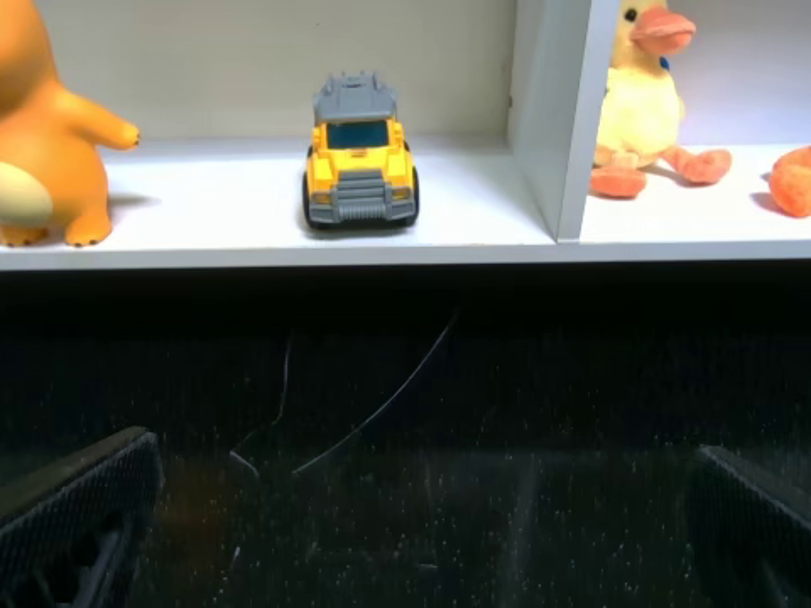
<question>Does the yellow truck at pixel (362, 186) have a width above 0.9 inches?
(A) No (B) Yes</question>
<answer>B</answer>
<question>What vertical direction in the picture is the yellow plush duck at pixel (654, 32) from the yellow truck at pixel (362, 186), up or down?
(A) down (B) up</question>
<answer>B</answer>
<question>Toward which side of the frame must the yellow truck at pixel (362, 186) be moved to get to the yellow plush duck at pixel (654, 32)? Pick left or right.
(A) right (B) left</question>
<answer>A</answer>
